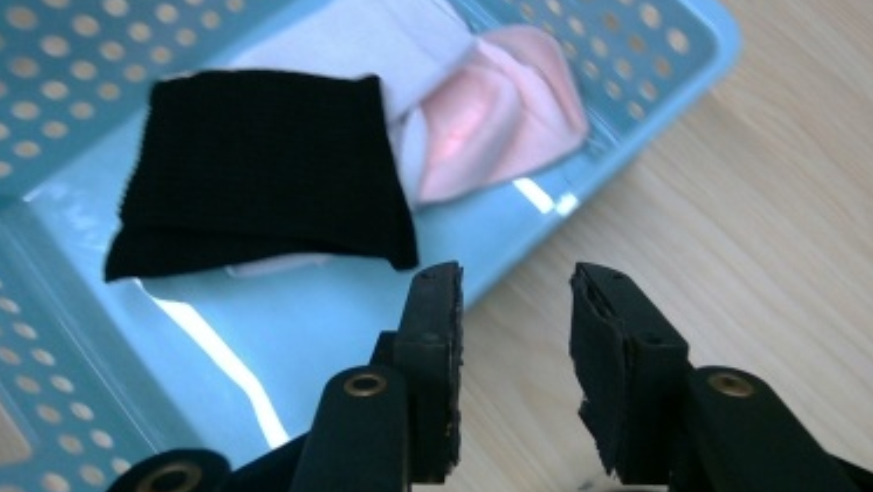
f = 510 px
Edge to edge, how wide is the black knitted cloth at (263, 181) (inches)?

4.3 inches.

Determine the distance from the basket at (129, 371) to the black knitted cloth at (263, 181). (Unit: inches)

4.4 inches.

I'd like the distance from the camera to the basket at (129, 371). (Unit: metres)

0.232 metres.

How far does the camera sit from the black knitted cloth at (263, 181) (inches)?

8.3 inches.

